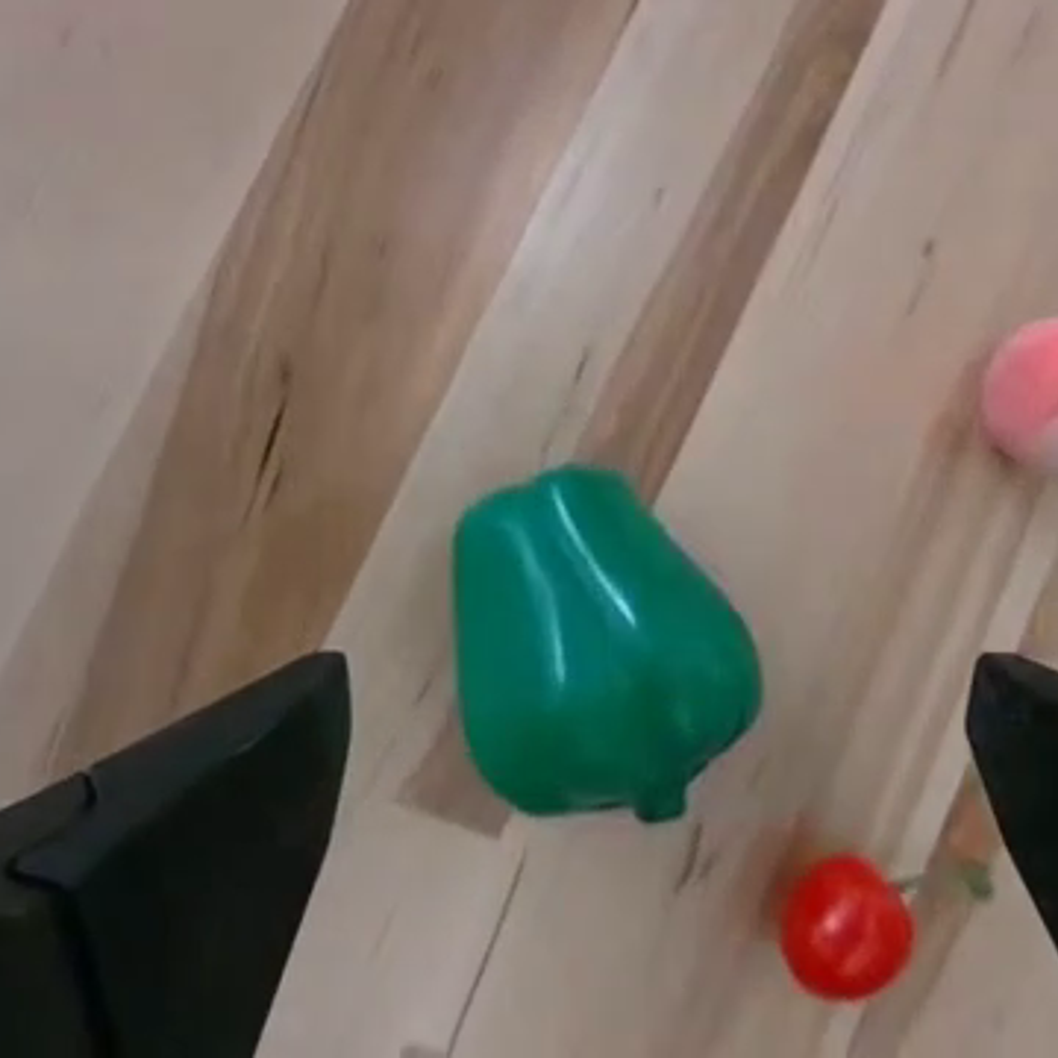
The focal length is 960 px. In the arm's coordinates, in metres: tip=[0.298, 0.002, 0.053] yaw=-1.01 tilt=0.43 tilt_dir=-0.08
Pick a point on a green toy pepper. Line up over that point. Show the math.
Green toy pepper: at (609, 689)
Going straight down, the gripper lands at: (604, 666)
Error right in the picture: about 0.001 m
Error up in the picture: about -0.003 m
Picture right, in the arm's axes = (cos(yaw), sin(yaw)) = (cos(-1.01), sin(-1.01)) = (0.532, -0.847)
Picture up, in the arm's axes = (-sin(yaw), cos(yaw)) = (0.847, 0.532)
Move = error right * picture right + error up * picture up = 0.001 * (0.532, -0.847) + (-0.003) * (0.847, 0.532) = (-0.002, -0.002) m
Goal = tip + move = (0.298, 0.002) + (-0.002, -0.002) = (0.296, 0.000) m
Distance to move = sqrt((-0.002)^2 + (-0.002)^2) = 0.003 m
Lined up before moving (within 0.02 m)? 0.003 < 0.02, so yes
